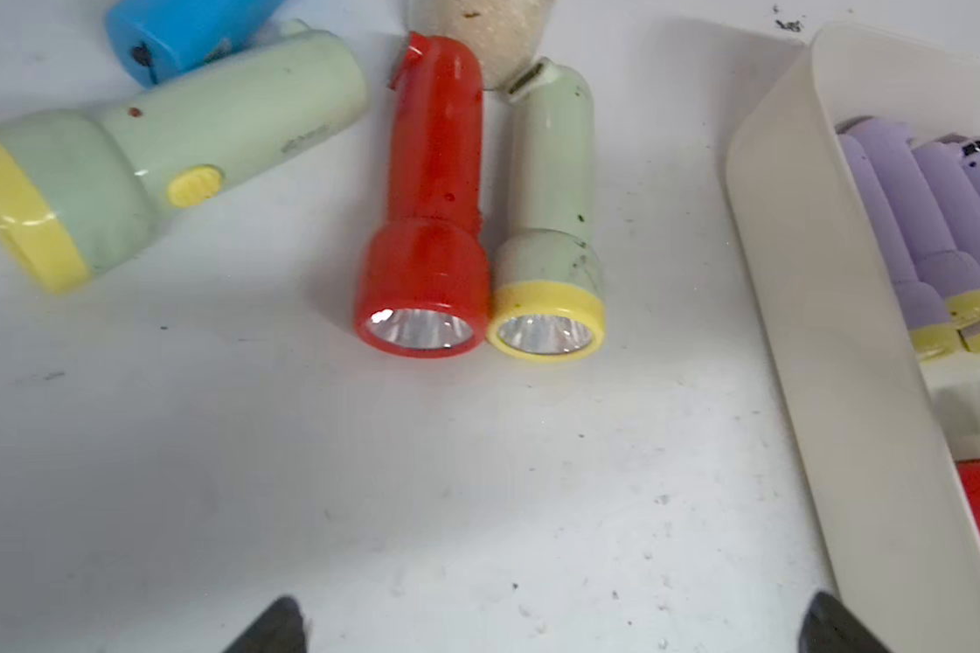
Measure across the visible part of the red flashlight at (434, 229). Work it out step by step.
Real span: about 12.2 cm
Opposite edges: (415, 356), (463, 45)
Apparent span = sqrt((463 - 415)^2 + (356 - 45)^2) = 315 px
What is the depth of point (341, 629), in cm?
18.1
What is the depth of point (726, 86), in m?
0.361
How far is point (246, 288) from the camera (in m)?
0.207
